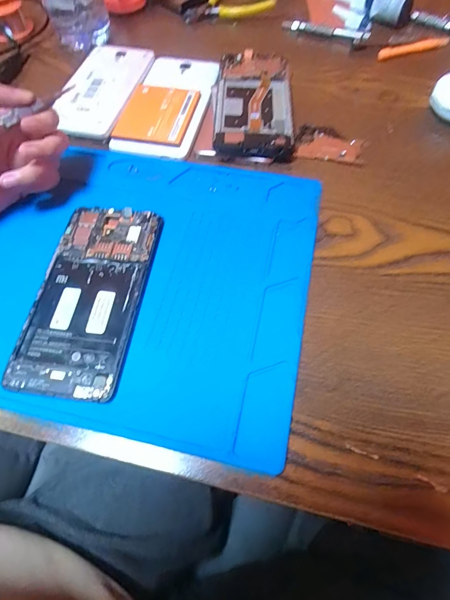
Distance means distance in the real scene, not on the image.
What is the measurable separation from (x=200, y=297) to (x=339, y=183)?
6.24 inches

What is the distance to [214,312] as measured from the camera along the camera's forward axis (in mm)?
248

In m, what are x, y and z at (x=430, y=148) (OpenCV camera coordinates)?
(0.188, -0.138, 0.322)

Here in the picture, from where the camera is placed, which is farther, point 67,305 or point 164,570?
point 164,570

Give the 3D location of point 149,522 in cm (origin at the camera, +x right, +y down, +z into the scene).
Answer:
(-8.5, 25.1, 40.5)

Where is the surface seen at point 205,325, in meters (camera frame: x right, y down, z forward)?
(-0.013, 0.018, 0.244)

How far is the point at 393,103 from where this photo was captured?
0.353m

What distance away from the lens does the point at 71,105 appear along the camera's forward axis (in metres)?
0.333

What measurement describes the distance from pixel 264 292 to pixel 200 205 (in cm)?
9.7

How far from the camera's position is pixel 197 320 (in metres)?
0.245

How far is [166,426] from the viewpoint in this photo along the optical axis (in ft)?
0.704

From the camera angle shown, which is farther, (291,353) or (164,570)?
(164,570)

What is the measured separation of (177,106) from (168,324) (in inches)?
8.98

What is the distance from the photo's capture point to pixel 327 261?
265mm

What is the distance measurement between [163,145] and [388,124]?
21.5 centimetres

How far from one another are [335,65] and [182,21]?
0.210 meters

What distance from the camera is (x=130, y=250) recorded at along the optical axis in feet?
0.868

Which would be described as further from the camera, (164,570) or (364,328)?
(164,570)

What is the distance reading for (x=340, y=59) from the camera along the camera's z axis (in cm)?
39.4

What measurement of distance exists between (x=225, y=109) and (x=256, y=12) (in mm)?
204

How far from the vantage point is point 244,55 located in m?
0.366

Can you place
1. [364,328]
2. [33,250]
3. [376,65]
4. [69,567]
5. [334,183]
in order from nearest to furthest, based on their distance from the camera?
[364,328], [33,250], [334,183], [69,567], [376,65]

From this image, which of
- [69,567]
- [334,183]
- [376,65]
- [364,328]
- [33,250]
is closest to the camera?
[364,328]
